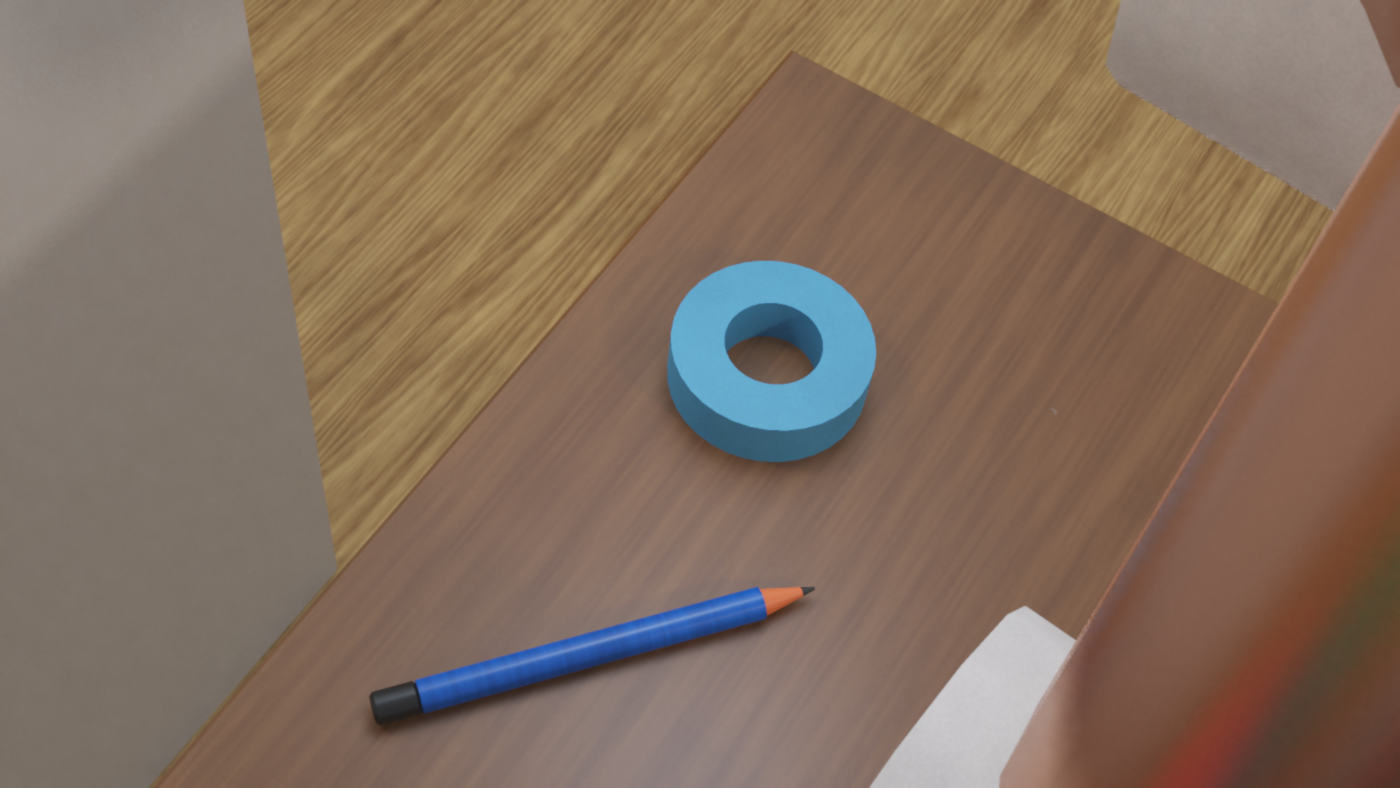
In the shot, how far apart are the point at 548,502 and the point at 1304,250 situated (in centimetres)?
121.1

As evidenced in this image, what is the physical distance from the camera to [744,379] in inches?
23.76

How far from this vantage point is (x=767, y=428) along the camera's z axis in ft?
1.949

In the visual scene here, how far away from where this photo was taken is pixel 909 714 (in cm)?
56.6

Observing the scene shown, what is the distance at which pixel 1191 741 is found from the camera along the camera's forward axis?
0.285m

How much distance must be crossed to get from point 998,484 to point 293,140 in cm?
113.5

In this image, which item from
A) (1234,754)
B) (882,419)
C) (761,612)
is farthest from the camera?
(882,419)

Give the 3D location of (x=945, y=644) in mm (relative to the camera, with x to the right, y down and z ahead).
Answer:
(75, 76, 579)

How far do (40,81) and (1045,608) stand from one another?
1.621 feet

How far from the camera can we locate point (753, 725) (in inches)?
22.03

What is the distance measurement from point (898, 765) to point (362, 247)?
1273mm

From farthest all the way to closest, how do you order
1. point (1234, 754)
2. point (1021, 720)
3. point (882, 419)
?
point (882, 419)
point (1021, 720)
point (1234, 754)

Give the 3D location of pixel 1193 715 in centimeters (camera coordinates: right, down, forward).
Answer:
(7.3, 4.8, 28.3)

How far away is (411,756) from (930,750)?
233mm

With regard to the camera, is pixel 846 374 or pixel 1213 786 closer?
pixel 1213 786

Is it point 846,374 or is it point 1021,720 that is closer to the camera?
point 1021,720

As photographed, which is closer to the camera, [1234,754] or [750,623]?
[1234,754]

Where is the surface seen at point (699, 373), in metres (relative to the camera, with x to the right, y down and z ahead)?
(0.000, -0.006, 0.603)

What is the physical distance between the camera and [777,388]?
0.603m

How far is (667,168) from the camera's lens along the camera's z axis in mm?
1644

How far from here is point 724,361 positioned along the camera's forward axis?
1.991ft

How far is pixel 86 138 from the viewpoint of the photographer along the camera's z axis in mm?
867

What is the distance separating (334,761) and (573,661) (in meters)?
0.074
